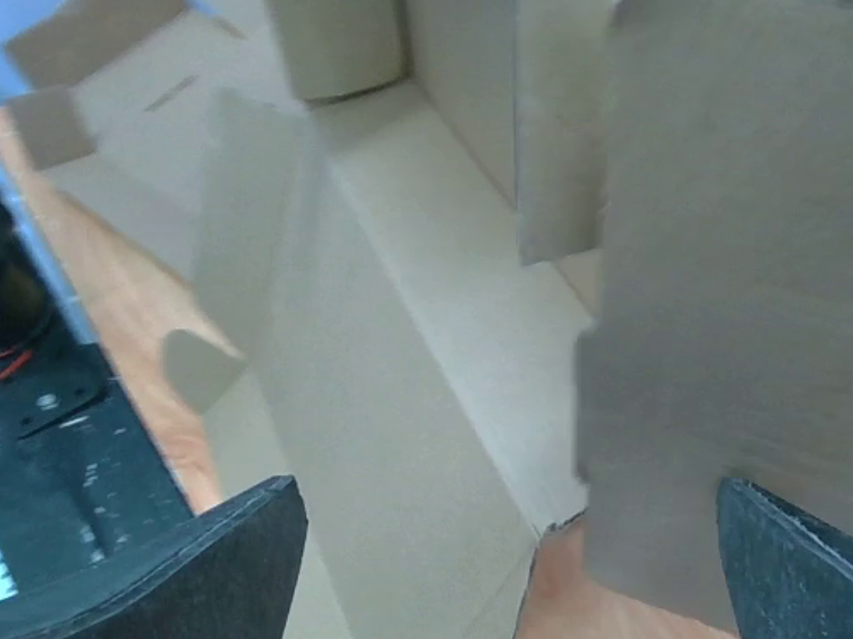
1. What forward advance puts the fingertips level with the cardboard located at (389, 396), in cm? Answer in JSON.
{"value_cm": 13.3}
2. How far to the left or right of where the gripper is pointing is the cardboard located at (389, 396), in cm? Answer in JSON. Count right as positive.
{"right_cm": -5.2}
